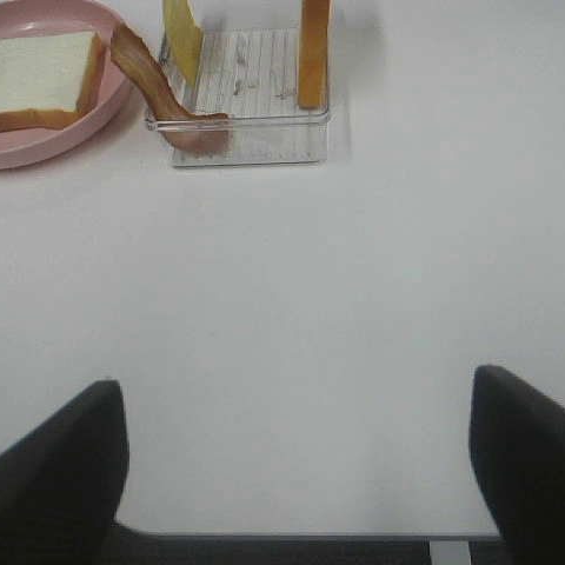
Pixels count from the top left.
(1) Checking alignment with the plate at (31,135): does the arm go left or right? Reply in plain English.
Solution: Measured against the claw, the plate at (31,135) lies left.
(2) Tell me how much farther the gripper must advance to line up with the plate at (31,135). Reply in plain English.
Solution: Measured along the approach axis, the fingertips are short of the plate at (31,135) by 38 cm.
